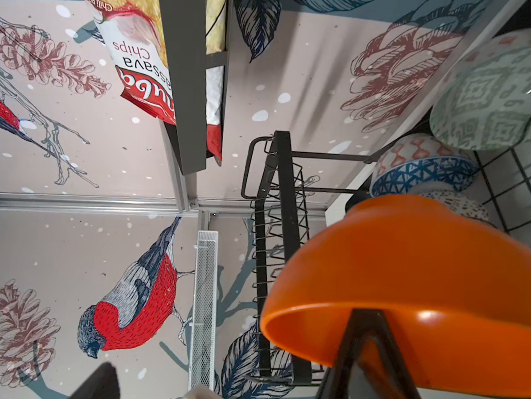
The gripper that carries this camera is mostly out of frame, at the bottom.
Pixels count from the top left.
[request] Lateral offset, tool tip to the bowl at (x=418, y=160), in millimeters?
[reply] right: 206 millimeters
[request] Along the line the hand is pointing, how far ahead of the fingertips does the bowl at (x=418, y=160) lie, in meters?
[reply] 0.263 meters
